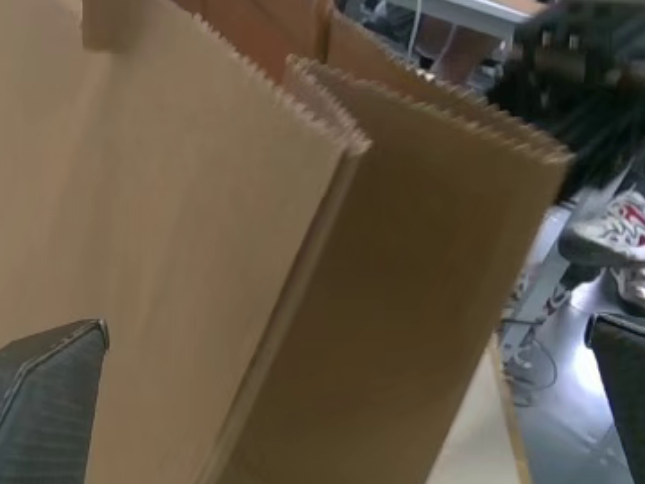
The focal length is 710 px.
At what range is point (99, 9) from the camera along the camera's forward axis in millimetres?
135

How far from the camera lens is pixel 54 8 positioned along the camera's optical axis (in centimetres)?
15.3

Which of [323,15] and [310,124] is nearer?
[310,124]

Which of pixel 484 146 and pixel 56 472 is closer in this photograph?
pixel 56 472

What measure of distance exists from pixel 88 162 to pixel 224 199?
1.73 inches

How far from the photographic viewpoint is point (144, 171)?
13.3 centimetres

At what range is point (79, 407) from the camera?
0.279ft

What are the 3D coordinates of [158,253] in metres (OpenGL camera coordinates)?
(-0.030, -0.002, -0.129)

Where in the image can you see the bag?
(146, 284)

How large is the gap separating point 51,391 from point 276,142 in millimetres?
52

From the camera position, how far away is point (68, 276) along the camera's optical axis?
5.92 inches

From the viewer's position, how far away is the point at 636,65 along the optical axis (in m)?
0.263

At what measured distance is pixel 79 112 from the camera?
5.80 inches

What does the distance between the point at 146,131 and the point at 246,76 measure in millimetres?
28

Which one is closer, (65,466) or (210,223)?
(65,466)

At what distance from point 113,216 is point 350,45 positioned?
0.080 meters

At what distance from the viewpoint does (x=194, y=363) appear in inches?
4.77

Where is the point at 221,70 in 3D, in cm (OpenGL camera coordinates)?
(-1.7, 2.9, -11.9)
